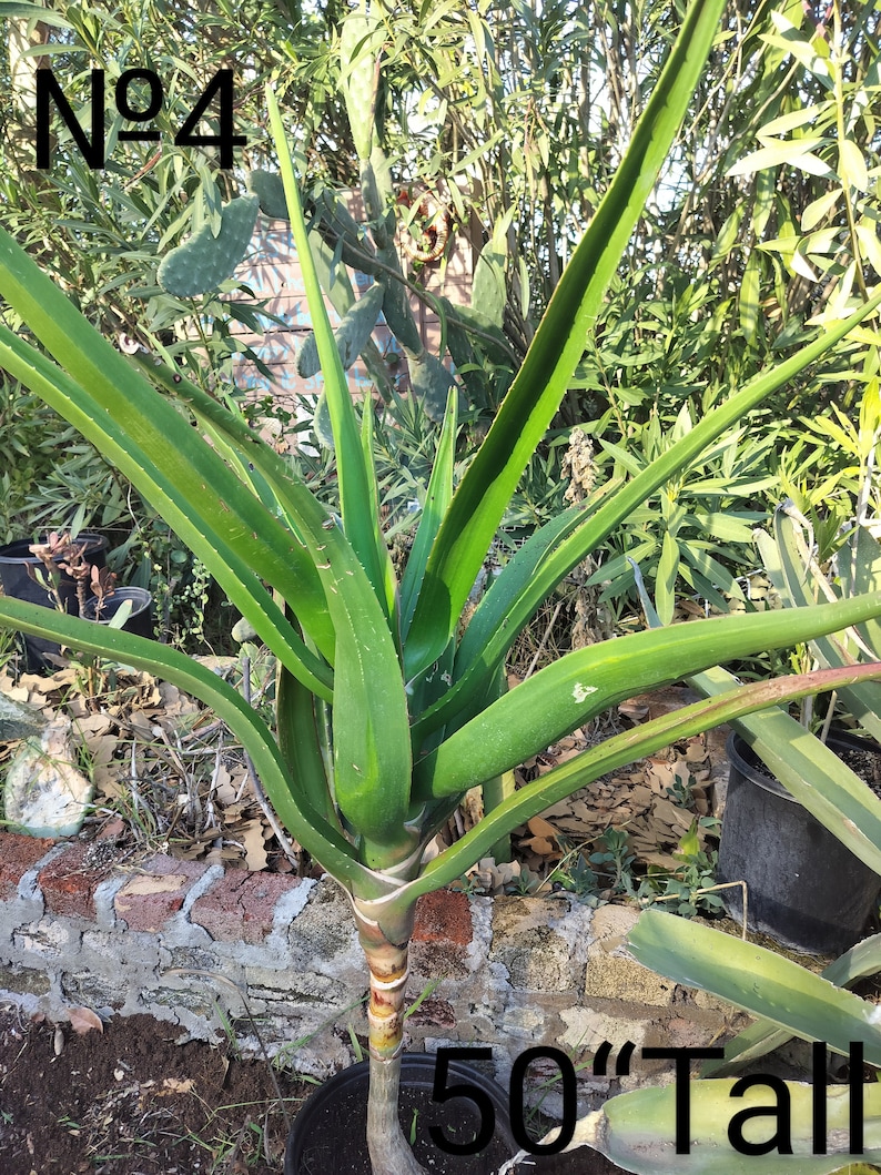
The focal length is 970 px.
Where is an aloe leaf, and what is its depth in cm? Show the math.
Position in the image: (333, 387)
Edge pixels: (266, 87), (388, 614)
Size in the image = sqrt((388 - 266)**2 + (614 - 87)**2) = 541 px
Real size ~ 47.0 cm
Distance = focal length * real size / size in the image = 970 * 47.0 / 541 = 84.3 cm
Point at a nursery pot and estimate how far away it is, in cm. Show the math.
Position in the image: (114, 605)
Edge pixels: (85, 604), (151, 614)
Size in the image = sqrt((151 - 85)**2 + (614 - 604)**2) = 67 px
Real size ~ 14.0 cm
Distance = focal length * real size / size in the image = 970 * 14.0 / 67 = 202.7 cm
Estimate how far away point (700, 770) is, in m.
1.633
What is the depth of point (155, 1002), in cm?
132.4
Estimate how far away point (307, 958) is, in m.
1.226
